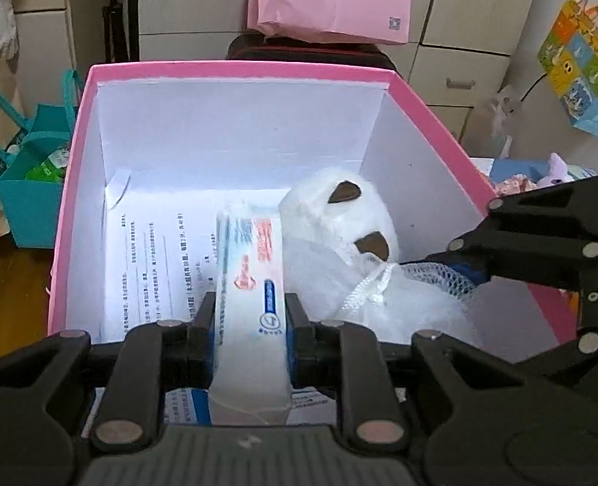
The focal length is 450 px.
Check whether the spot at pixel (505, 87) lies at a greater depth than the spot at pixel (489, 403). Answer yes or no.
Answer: yes
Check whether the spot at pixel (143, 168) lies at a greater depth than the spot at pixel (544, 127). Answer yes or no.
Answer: no
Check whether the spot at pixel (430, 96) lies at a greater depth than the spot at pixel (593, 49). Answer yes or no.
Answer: yes
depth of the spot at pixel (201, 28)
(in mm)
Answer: approximately 873 mm
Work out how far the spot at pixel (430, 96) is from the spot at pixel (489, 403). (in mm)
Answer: approximately 1248 mm
